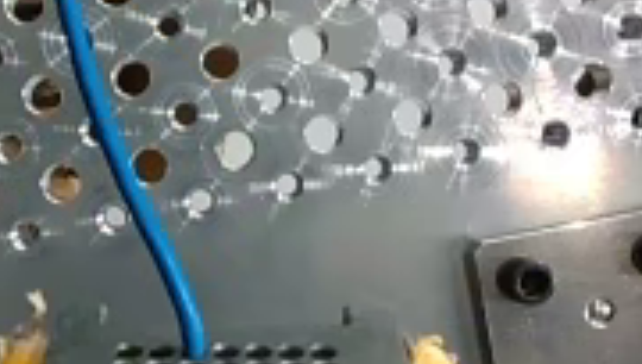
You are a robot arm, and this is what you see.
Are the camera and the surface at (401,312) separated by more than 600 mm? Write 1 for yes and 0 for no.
0
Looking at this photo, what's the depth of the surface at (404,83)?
Roughly 243 mm from the viewpoint.
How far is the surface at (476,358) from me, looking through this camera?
Around 248 mm.
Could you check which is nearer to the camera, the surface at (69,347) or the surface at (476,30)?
That would be the surface at (69,347).
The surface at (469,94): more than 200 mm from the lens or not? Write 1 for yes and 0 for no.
1
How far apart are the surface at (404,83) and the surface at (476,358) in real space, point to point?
Looks like 64 mm.
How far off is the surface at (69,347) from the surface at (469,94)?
Straight line: 140 mm.
